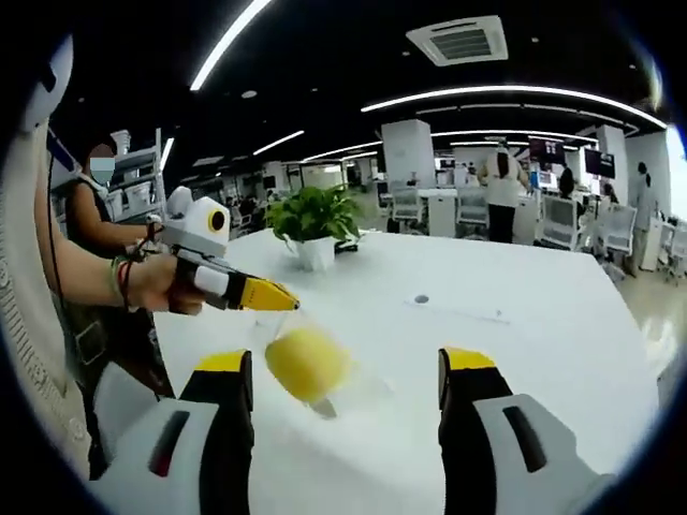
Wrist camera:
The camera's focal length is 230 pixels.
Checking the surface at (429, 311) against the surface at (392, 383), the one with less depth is the surface at (392, 383).
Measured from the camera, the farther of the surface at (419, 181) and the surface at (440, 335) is the surface at (419, 181).
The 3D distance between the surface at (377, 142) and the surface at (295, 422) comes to 623.6 cm.
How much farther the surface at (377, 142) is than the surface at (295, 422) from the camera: 523.4 cm.
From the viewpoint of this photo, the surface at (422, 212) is 323.8 cm away.
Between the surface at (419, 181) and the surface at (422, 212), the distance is 239.8 cm.
